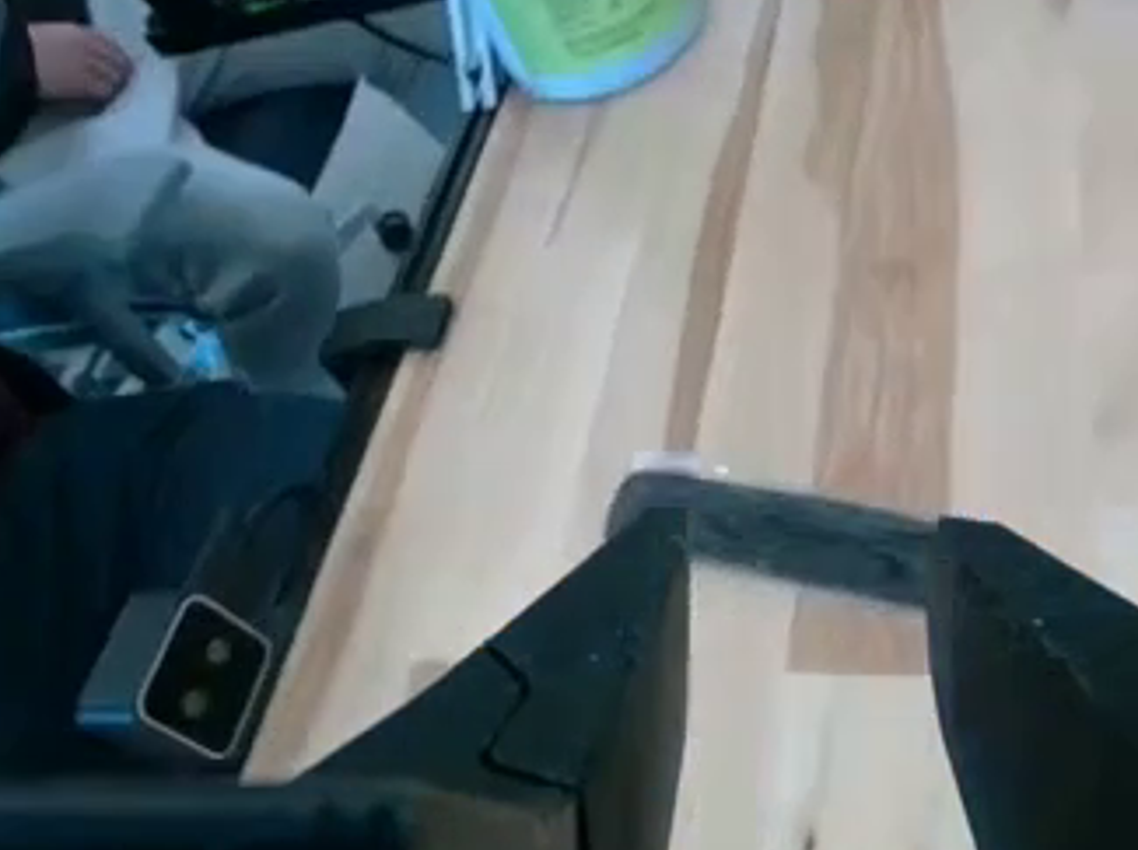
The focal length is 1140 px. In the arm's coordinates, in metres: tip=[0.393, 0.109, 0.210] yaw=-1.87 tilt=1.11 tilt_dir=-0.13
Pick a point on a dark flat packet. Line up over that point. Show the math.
Dark flat packet: pixel (772, 536)
Where the gripper would land: below the image
Gap right in the image: about -0.060 m
Gap up in the image: about 0.143 m
Image right, in the arm's axes = (cos(yaw), sin(yaw)) = (cos(-1.87), sin(-1.87)) = (-0.295, -0.956)
Image up, in the arm's axes = (-sin(yaw), cos(yaw)) = (0.956, -0.295)
Move = gap right * image right + gap up * image up = -0.060 * (-0.295, -0.956) + 0.143 * (0.956, -0.295) = (0.154, 0.015) m
Goal = tip + move = (0.393, 0.109) + (0.154, 0.015) = (0.547, 0.124) m
Length of the move = sqrt(0.154^2 + 0.015^2) = 0.155 m
Lined up to begin with (within 0.02 m)? 0.155 >= 0.02, so no
